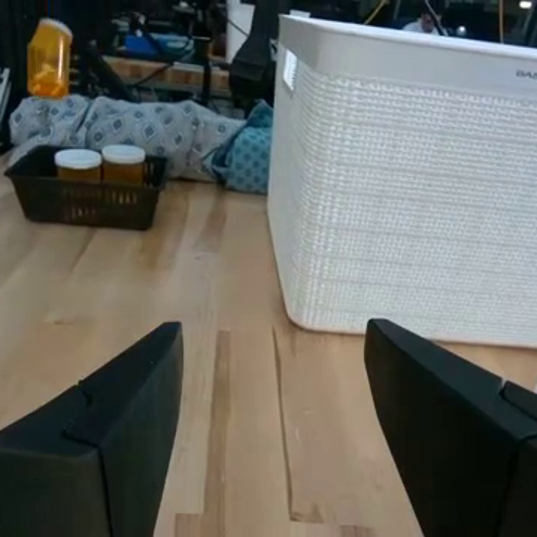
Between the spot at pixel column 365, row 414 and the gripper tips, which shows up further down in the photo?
The spot at pixel column 365, row 414 is further down in the photo.

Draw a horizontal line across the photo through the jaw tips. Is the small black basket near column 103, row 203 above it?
Yes.

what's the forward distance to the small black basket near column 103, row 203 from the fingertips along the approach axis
About 38.2 cm.

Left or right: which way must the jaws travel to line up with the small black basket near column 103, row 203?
My answer: left.

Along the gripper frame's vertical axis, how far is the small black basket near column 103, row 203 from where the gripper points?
Move the gripper 5.4 cm down.

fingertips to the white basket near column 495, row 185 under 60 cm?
Yes.

